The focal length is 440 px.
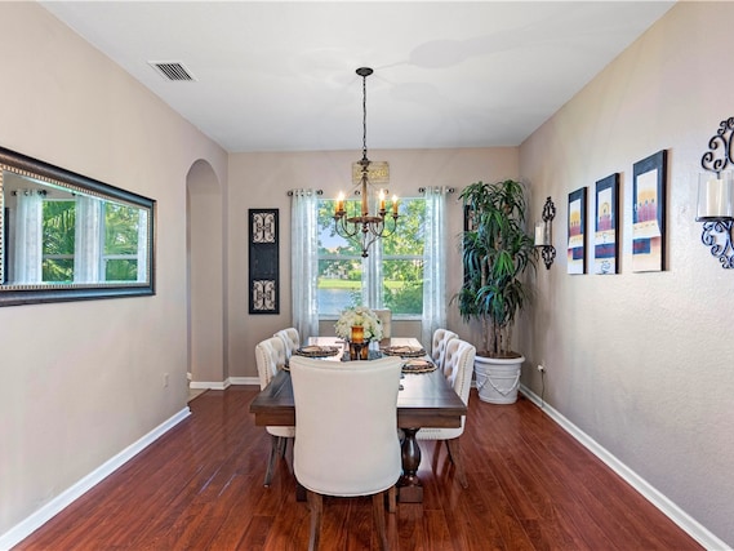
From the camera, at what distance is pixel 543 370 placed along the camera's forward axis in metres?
4.50

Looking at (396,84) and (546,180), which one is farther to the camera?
(546,180)

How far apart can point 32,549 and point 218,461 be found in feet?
3.88

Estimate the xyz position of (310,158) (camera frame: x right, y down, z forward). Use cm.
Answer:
(-69, -142, 535)

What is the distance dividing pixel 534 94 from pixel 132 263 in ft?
11.6

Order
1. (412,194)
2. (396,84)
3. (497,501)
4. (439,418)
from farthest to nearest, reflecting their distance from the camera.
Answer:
(412,194), (396,84), (497,501), (439,418)

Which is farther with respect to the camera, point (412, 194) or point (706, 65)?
point (412, 194)

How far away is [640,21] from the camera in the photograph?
2.68m

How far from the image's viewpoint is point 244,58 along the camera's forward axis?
3031mm

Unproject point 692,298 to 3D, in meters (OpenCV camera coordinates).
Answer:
(1.73, 0.12, 2.40)

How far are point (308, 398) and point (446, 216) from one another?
3.70m

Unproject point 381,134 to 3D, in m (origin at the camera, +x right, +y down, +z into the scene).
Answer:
(0.15, -1.51, 4.76)

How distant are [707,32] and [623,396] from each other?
2183mm

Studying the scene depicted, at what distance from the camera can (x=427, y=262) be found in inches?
207

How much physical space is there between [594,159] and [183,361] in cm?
403

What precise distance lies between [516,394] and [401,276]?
182 cm

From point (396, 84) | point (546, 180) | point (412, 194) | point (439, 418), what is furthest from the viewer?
point (412, 194)

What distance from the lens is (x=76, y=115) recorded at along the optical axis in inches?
106

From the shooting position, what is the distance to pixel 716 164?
2.24 meters

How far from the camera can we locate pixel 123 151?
10.5 ft

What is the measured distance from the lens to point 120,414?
3157 mm

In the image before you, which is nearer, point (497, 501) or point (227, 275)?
point (497, 501)

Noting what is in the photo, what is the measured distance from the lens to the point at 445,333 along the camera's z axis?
12.2 ft
